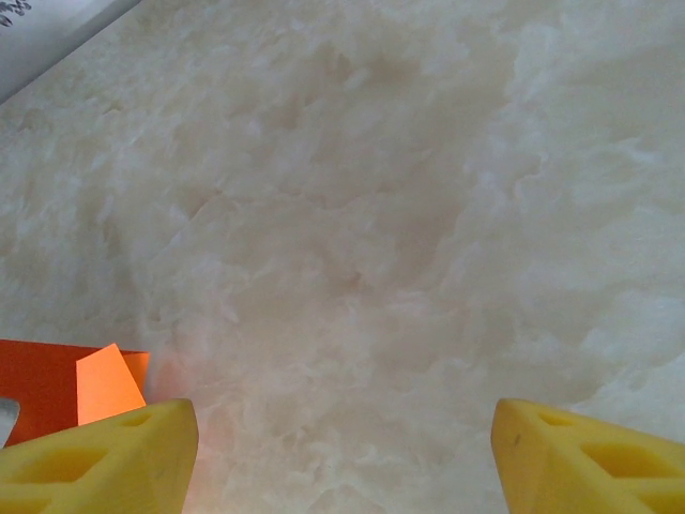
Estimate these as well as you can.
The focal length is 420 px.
Prompt: What's the range from the camera to the point at 523,168?
(A) 20.5 cm (B) 12.4 cm (C) 4.6 cm (D) 7.5 cm
Response: A

Prompt: Between the point at 33,284 and the point at 592,333, what's closest to the camera?
(A) the point at 592,333 (B) the point at 33,284
Response: A

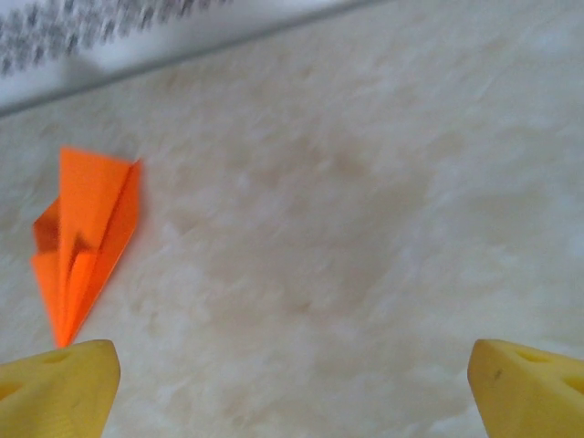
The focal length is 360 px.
Prompt: What's the range from the camera to the point at 177,273?
(A) 23.1 cm (B) 32.4 cm
Response: B

Prompt: Between the point at 182,271 and the point at 562,243, what's closest to the camera?
(A) the point at 182,271 (B) the point at 562,243
Response: B

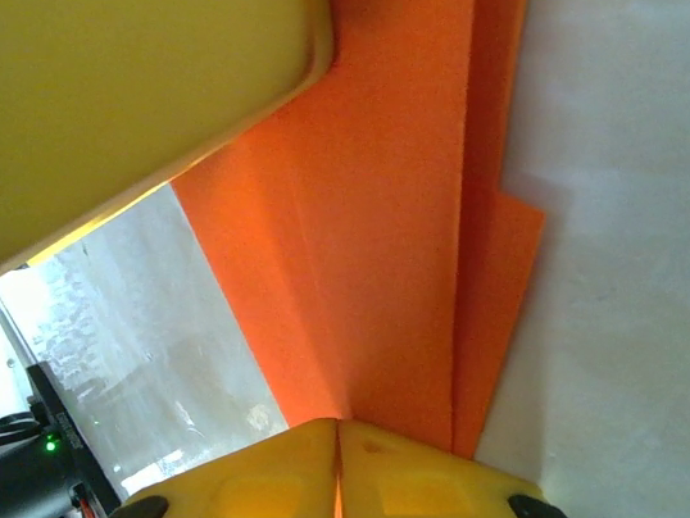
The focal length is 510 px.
Prompt: What's the range from the camera to the point at 413,358?
(A) 10.6 cm (B) 7.3 cm
Response: B

Prompt: Between the point at 180,198 and the point at 327,196, what's closest to the camera?
(A) the point at 180,198 (B) the point at 327,196
Response: B

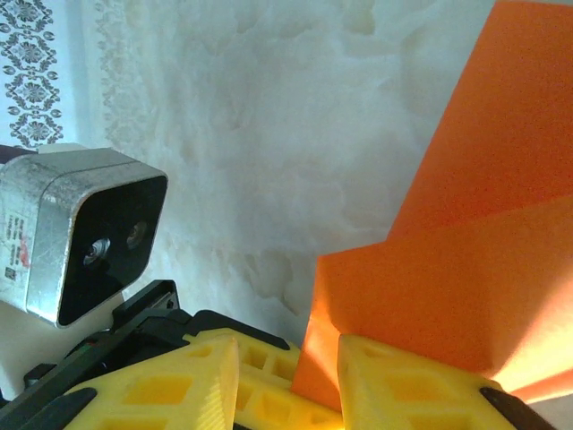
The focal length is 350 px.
Prompt: What's the range from the camera to the point at 420,374?
(A) 11.8 cm (B) 7.0 cm
Response: B

Prompt: Between the point at 78,122 and the point at 349,83, what's closest to the camera?
(A) the point at 78,122 (B) the point at 349,83
Response: B

